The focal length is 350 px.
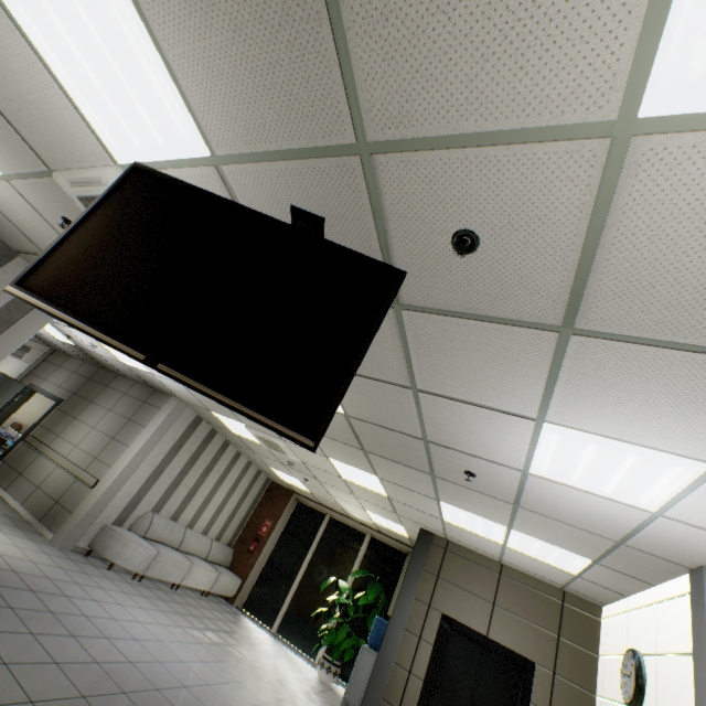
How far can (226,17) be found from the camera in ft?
4.83

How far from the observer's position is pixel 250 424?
6.88m

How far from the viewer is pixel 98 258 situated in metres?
1.58

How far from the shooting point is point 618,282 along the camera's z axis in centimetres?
160

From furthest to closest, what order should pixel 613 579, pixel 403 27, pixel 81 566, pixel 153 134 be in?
1. pixel 81 566
2. pixel 613 579
3. pixel 153 134
4. pixel 403 27

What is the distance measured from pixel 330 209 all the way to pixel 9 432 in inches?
642

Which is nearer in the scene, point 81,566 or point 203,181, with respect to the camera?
point 203,181

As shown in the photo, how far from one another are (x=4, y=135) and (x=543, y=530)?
22.0 ft

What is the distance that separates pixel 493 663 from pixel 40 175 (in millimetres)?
8818

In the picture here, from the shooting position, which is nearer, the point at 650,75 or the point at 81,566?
the point at 650,75

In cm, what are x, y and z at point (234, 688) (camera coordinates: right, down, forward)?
(-164, 463, 487)

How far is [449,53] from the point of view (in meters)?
1.24

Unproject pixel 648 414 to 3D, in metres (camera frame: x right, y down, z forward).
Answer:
(1.78, 0.37, 2.13)

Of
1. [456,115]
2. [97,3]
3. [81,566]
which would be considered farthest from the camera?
[81,566]

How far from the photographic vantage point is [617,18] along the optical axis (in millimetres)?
1017

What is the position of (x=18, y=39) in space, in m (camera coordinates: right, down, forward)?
(-1.95, -1.83, 2.06)

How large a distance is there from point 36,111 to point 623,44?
136 inches

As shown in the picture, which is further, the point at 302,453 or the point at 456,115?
the point at 302,453

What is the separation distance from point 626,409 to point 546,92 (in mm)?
1883

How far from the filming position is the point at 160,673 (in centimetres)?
419

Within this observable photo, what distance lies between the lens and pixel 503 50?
1.17m

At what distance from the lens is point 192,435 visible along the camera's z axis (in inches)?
336

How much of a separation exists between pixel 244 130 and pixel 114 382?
930cm
